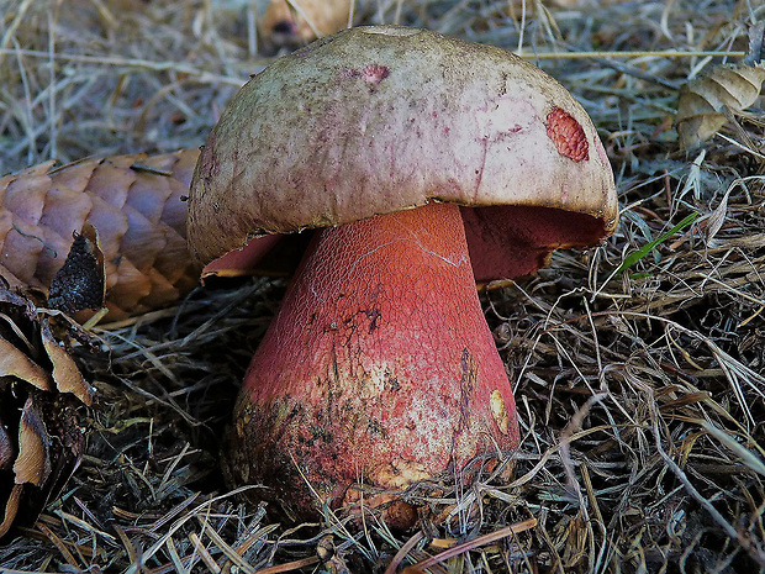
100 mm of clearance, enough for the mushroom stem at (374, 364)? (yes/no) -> yes
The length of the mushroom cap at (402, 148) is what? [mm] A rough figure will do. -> 89 mm
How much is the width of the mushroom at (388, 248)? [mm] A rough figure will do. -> 99 mm
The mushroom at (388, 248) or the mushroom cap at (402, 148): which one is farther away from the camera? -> the mushroom
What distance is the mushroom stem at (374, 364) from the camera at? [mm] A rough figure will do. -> 213 mm
